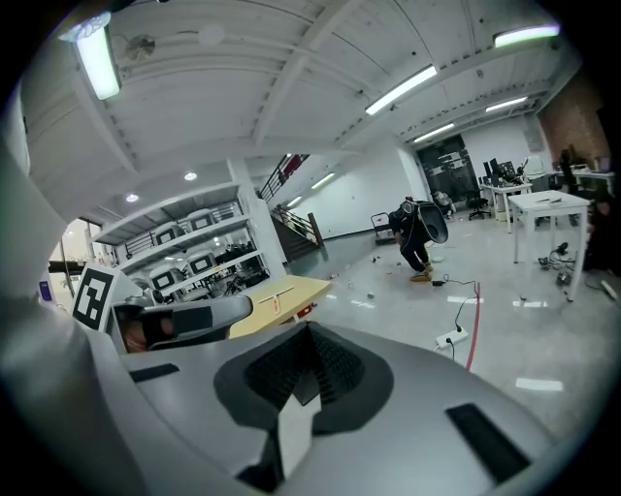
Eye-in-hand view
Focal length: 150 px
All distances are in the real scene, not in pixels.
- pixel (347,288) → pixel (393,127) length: 4.12 metres
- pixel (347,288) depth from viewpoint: 2.17 metres
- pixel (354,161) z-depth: 4.08 metres
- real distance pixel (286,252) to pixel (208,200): 3.30 metres
